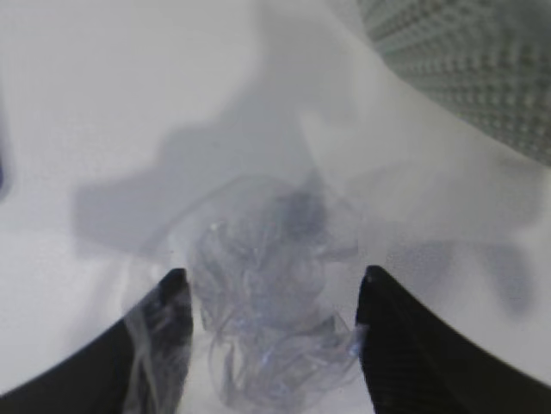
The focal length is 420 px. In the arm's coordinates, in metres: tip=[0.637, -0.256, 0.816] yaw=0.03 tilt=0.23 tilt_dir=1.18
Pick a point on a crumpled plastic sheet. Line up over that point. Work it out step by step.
Crumpled plastic sheet: at (271, 303)
Spot straight below the gripper: (270, 270)
Gap right in the picture ≈ 0.000 m
Gap up in the picture ≈ -0.009 m
Picture right, in the arm's axes = (cos(yaw), sin(yaw)) = (cos(0.03), sin(0.03)) = (1.000, 0.030)
Picture up, in the arm's axes = (-sin(yaw), cos(yaw)) = (-0.030, 1.000)
Move = gap right × picture right + gap up × picture up = 0.000 × (1.000, 0.030) + (-0.009) × (-0.030, 1.000) = (0.000, -0.009) m
Target = tip + move = (0.637, -0.256) + (0.000, -0.009) = (0.637, -0.265) m
Length of the move = √(0.000² + (-0.009)²) = 0.009 m
Already lined up (within 0.02 m)? 0.009 < 0.02, so yes
